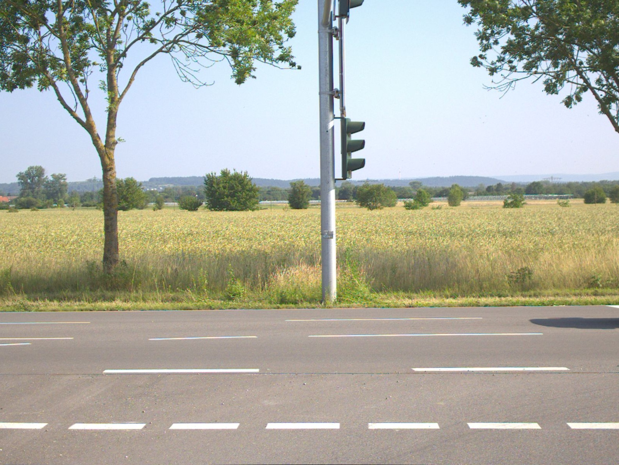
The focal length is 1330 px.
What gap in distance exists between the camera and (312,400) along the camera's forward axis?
10.7 metres

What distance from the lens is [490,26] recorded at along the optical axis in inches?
1329

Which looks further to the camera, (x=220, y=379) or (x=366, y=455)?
(x=220, y=379)

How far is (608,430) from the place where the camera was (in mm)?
9220

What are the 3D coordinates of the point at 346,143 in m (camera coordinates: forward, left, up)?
(25.04, -0.70, 1.66)

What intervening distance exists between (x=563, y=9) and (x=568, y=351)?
22.1 meters

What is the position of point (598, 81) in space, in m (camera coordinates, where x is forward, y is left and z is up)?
(35.14, -7.67, 3.97)

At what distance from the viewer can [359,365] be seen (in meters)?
13.6

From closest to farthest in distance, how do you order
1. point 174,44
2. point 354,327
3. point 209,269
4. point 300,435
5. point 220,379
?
1. point 300,435
2. point 220,379
3. point 354,327
4. point 174,44
5. point 209,269

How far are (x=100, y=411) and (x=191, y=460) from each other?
2183mm

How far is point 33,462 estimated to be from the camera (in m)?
8.15

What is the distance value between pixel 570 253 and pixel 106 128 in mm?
13889

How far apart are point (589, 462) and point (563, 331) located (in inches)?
383

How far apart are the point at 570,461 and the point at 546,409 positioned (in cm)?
220

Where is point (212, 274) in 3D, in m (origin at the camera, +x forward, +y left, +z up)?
(34.26, 2.51, -1.08)

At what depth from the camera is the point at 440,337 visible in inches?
662

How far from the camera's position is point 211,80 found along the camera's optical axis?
32376 millimetres

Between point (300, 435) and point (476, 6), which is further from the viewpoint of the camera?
point (476, 6)

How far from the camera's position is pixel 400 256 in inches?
1476

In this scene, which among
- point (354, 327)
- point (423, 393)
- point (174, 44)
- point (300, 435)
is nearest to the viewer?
point (300, 435)

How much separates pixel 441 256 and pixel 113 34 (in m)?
11.8

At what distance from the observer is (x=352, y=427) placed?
935cm

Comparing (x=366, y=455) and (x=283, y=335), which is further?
(x=283, y=335)
